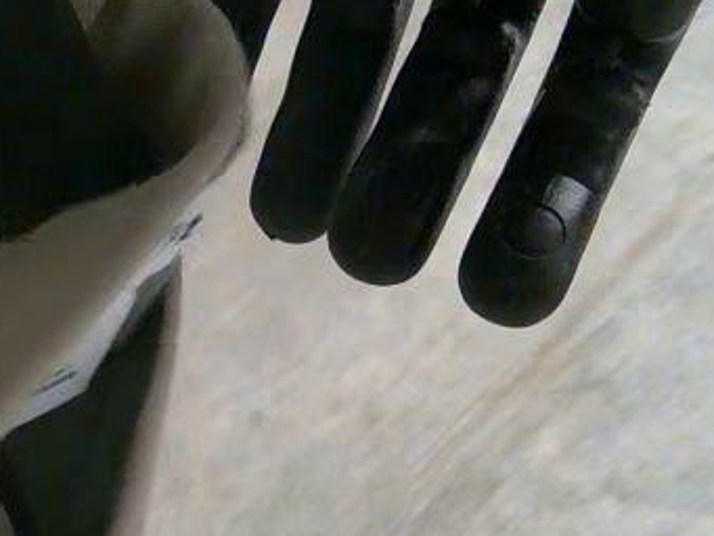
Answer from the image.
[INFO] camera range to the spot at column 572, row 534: 594 mm
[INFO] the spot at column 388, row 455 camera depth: 638 mm
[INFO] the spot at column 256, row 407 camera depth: 671 mm
